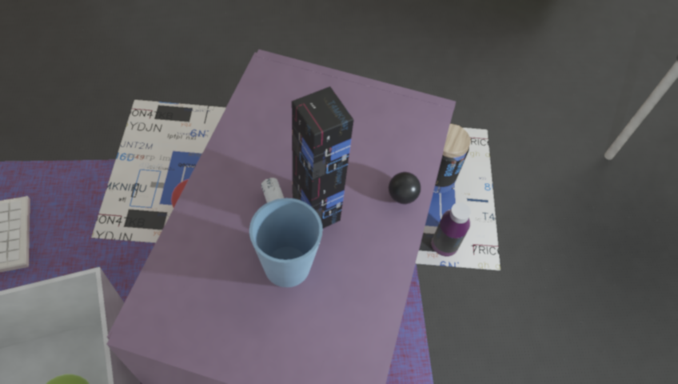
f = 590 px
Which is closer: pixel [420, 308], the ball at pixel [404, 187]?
The ball at pixel [404, 187].
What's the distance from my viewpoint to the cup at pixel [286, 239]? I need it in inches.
Around 27 inches.
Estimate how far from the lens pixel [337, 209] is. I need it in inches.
Around 27 inches.
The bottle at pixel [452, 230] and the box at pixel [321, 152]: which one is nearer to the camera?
The box.
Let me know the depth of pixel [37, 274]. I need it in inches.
Around 37 inches.
